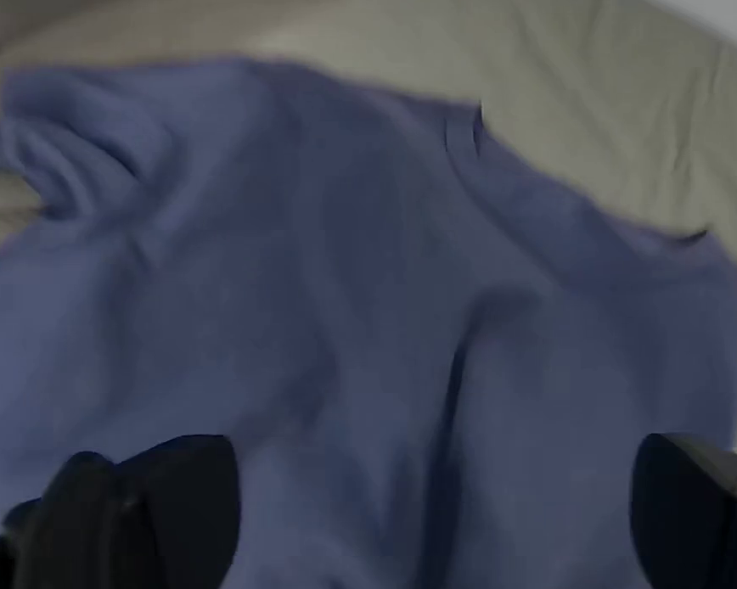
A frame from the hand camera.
In three-dimensional space, how far apart are the spot at 542,490 and the spot at 514,185?
=> 7.3 inches.
In three-dimensional space, how far apart are the spot at 392,313 and the spot at 566,455?
=> 3.9 inches.
In three-dimensional space, how far apart are the spot at 734,404 and the spot at 514,78?
=> 12.5 inches.
